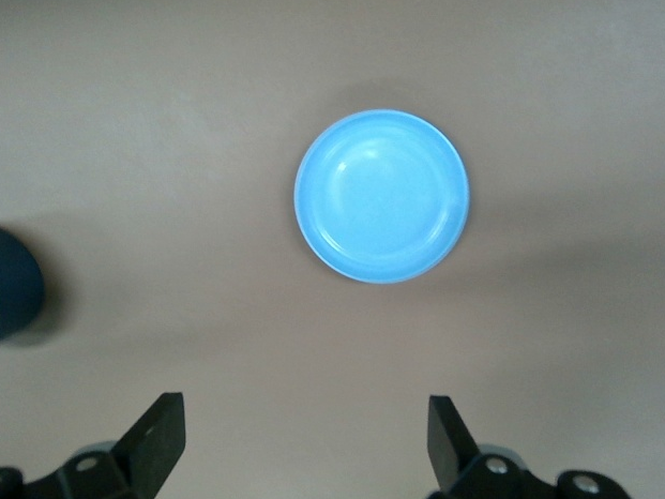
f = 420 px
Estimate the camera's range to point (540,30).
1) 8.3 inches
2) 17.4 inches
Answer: 2
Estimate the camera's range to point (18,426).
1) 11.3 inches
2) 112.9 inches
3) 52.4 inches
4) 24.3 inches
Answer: 4
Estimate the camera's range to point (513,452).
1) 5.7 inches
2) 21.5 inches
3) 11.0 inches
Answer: 2
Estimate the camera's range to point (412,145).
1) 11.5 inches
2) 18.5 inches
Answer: 2
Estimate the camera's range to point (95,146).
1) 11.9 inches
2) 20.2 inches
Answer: 2
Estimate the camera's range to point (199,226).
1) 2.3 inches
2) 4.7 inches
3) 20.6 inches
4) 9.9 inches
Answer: 3
